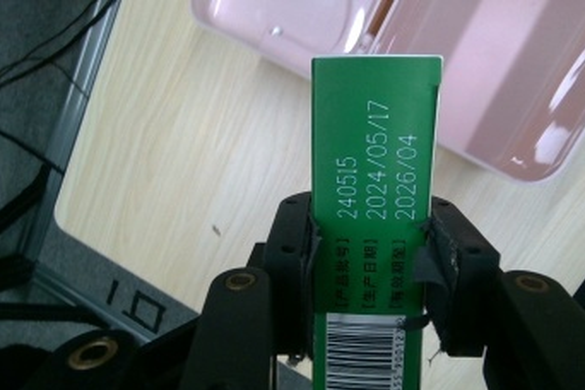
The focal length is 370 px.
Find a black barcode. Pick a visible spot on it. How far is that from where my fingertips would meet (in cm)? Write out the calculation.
Where the fingertips would meet: pixel (363, 230), depth ~ 11.4 cm
Black barcode: pixel (365, 337), depth ~ 9.4 cm
Forward = object depth - fingertip depth = 9.4 - 11.4 = -2.0 cm
Right of the fingertips ~ -0.1 cm
Down from the fingertips ~ 2.6 cm
Total distance = sqrt(forward**2 + right**2 + down**2) = sqrt((-2.0)**2 + (-0.1)**2 + 2.6**2) = 3.3 cm
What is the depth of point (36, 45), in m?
1.175
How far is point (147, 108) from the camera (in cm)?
44.7
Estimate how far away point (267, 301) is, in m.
0.067
